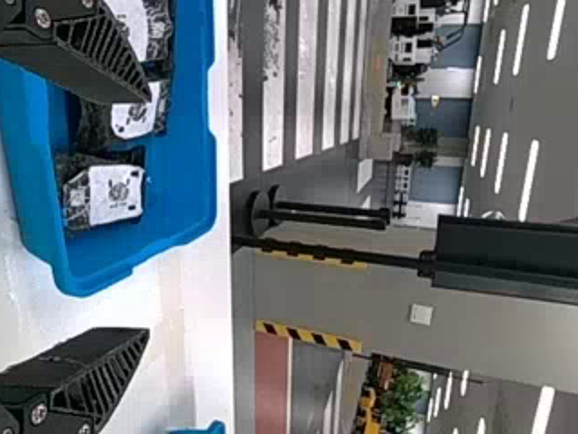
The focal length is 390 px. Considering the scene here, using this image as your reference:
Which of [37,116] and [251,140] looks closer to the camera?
[37,116]

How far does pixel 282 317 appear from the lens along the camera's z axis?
9.344ft

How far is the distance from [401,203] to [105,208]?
11.89 m

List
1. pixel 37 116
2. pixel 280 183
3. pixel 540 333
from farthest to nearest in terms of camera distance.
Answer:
pixel 280 183, pixel 540 333, pixel 37 116

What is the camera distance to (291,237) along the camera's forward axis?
281.7 centimetres

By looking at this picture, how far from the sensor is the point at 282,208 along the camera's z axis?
3.02 m

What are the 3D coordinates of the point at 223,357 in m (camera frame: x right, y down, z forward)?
(-0.125, 0.266, 0.743)

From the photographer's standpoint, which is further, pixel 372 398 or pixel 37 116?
pixel 372 398

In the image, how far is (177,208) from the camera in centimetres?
49.2

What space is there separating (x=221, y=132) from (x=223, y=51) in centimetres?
12.7

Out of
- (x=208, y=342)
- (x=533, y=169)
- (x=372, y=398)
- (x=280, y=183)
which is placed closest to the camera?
(x=208, y=342)

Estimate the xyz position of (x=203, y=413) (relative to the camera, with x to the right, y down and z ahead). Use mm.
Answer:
(-151, 345, 686)

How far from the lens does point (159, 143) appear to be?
48.2 cm

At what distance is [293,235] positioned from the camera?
2.87 meters

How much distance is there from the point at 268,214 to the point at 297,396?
2533 mm

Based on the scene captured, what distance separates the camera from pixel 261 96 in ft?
8.61

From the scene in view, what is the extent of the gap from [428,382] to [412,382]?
0.41 meters

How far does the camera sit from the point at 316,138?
4.08 metres

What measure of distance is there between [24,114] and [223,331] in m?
0.54

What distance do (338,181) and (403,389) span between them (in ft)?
24.32

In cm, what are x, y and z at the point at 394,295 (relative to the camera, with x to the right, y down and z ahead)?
(68.6, 51.1, 253.4)

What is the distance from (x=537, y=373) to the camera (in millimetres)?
2345

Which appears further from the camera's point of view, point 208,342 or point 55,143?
point 208,342
